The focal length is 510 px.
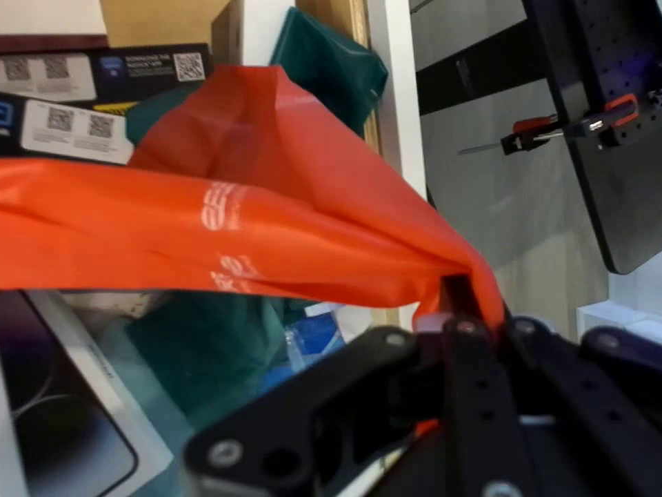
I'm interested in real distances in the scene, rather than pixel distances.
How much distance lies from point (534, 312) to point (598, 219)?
997mm

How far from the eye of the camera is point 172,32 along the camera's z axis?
42.2cm

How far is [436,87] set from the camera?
0.888 m

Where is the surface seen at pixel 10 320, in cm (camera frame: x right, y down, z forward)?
(-21.7, 4.9, 36.3)

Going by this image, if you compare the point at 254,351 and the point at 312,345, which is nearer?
the point at 254,351

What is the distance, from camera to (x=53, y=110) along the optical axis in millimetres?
345

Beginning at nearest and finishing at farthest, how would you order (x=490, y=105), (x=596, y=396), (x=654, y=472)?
1. (x=654, y=472)
2. (x=596, y=396)
3. (x=490, y=105)

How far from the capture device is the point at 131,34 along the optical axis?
41.3 cm

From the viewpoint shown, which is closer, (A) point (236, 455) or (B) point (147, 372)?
(A) point (236, 455)

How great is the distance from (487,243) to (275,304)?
112.0 centimetres

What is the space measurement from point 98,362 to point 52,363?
0.094ft

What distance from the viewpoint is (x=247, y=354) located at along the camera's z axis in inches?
15.25

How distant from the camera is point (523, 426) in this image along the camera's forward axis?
9.2cm

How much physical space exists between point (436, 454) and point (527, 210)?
1.474 m

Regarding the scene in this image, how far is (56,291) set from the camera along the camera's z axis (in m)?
0.387

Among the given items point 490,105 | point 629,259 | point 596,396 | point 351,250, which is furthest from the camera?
point 490,105

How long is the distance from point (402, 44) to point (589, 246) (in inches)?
55.07

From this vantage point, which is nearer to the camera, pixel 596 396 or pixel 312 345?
pixel 596 396

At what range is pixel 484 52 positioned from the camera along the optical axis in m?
0.739

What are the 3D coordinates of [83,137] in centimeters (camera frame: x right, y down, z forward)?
(-16.3, -7.4, 35.0)

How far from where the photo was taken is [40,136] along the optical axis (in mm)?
343

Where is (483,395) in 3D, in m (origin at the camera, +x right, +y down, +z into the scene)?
(0.028, 0.027, 0.091)

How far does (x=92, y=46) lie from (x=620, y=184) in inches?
21.93
